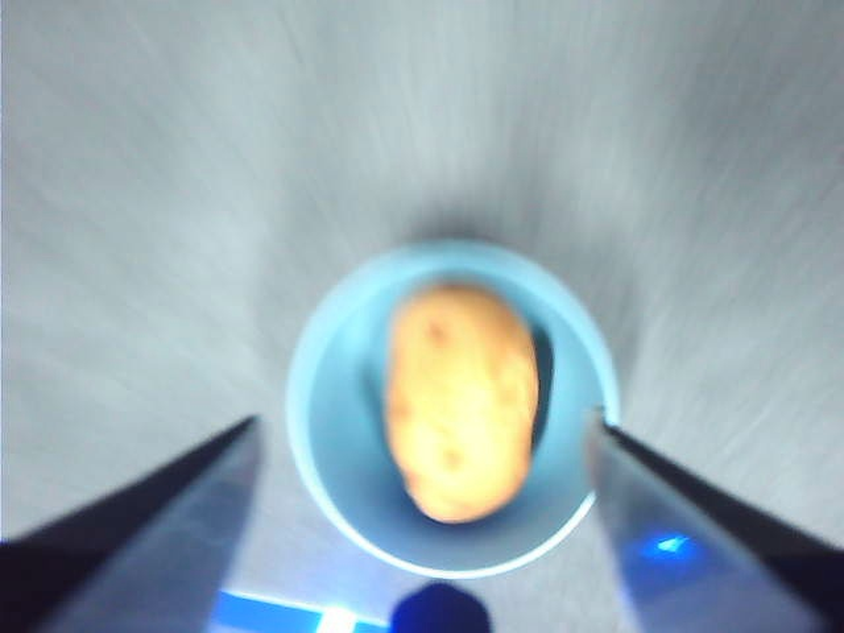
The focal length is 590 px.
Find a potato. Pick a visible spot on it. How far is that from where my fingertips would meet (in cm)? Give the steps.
Where the fingertips would meet: pixel (432, 429), depth ≈ 13.4 cm
Potato: pixel (462, 398), depth ≈ 22.0 cm
Ahead = object depth - fingertip depth = 22.0 - 13.4 = 8.6 cm
Right of the fingertips ≈ 1.1 cm
Down from the fingertips ≈ 0.5 cm
Distance = √(ahead² + right² + down²) = √(8.6² + 1.1² + 0.5²) = 8.7 cm
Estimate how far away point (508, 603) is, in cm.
7.6
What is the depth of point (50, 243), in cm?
29.0
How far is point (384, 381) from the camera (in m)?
0.27
